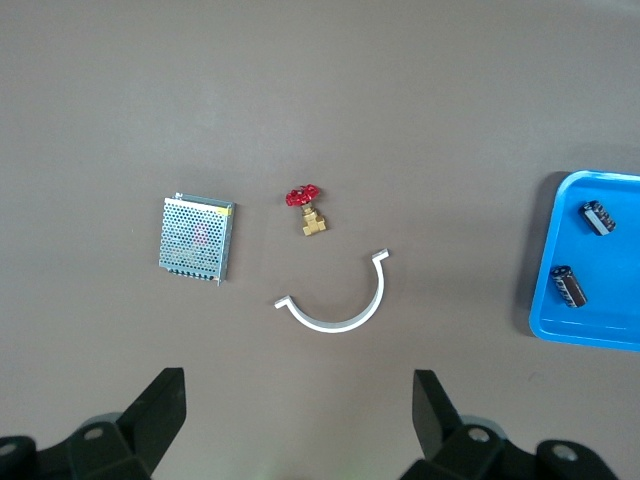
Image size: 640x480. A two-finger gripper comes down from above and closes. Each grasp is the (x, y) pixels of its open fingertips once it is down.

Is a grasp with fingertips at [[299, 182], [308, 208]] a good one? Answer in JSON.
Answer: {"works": true}

